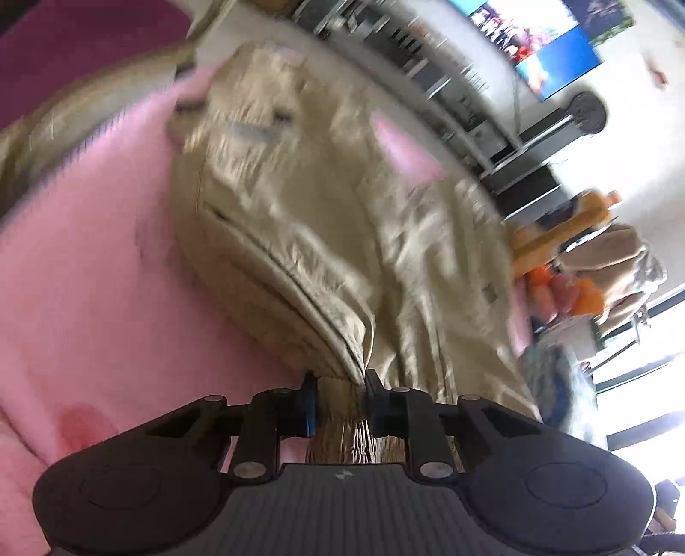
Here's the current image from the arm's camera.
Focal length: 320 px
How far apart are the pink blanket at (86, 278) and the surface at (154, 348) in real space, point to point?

Approx. 2.3 inches.

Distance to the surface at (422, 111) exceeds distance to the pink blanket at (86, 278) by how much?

Approx. 74.7 inches.

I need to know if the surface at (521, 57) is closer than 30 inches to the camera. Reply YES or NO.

NO.

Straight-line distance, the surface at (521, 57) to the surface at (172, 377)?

Approx. 101.4 inches.

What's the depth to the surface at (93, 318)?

Approx. 5.1 inches.

